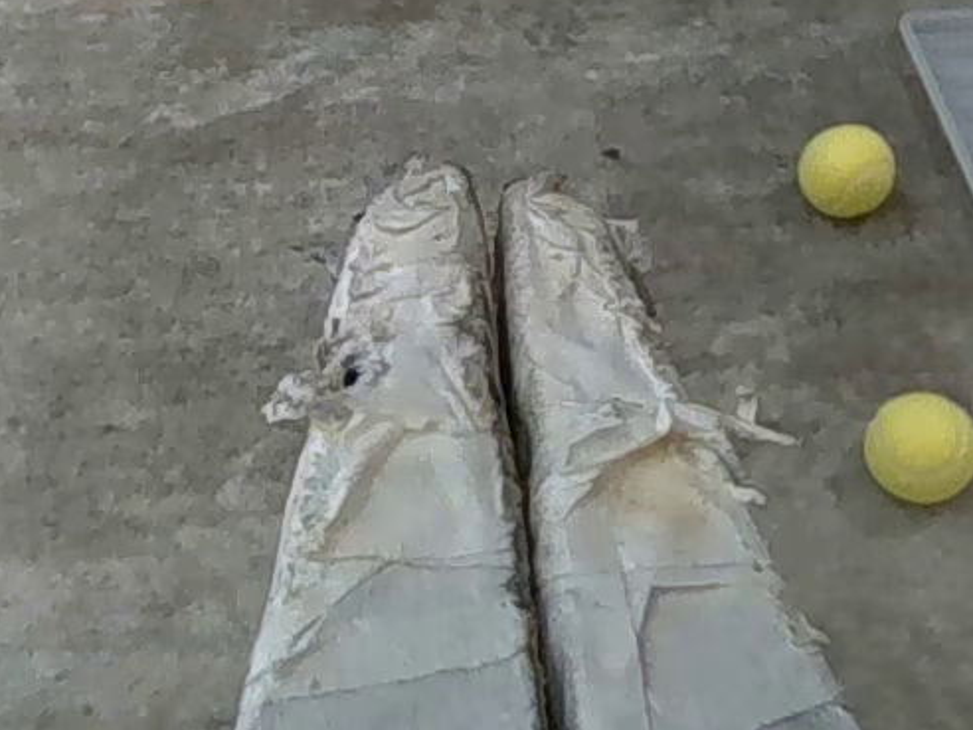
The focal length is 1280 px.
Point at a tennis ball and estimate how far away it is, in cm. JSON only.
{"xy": [920, 440], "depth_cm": 75.4}
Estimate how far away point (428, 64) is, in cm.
102.9
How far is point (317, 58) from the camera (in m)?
1.042
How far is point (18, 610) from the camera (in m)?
0.778
